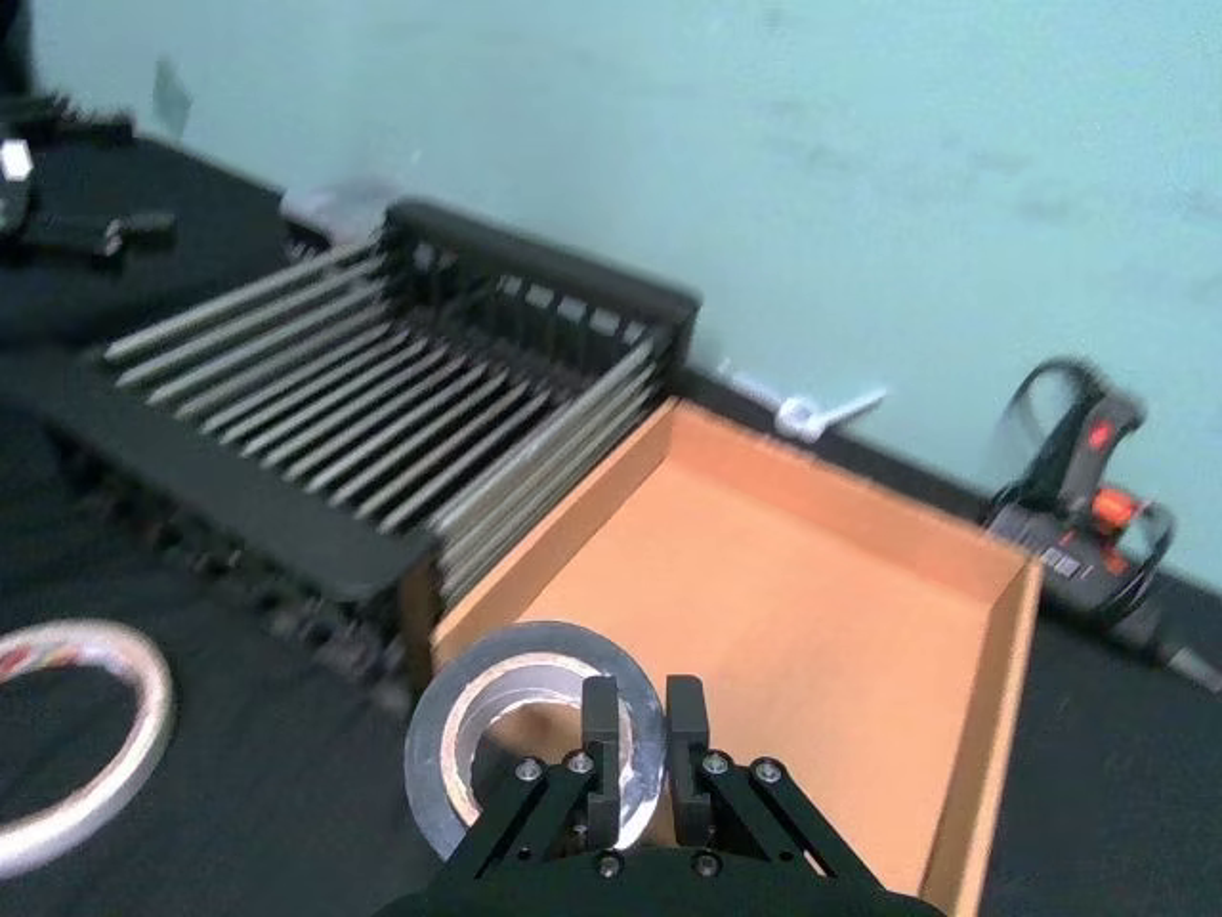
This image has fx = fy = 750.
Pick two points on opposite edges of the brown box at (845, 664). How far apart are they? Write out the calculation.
Physical size ≈ 20.2 cm
Edges: (548, 516), (1009, 746)
Size in the image = √((1009 − 548)² + (746 − 516)²) = 515 px
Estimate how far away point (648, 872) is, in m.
0.119
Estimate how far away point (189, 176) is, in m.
0.712
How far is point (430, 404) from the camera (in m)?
0.436
